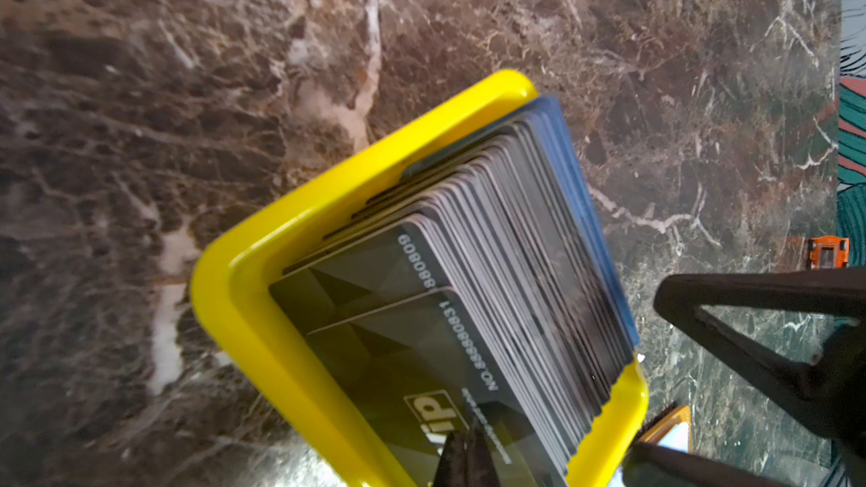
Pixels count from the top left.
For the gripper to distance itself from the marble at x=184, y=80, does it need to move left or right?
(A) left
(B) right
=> (B) right
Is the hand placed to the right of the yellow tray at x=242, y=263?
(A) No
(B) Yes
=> (B) Yes
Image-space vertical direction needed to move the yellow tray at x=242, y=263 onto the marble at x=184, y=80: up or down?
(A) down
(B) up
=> (B) up
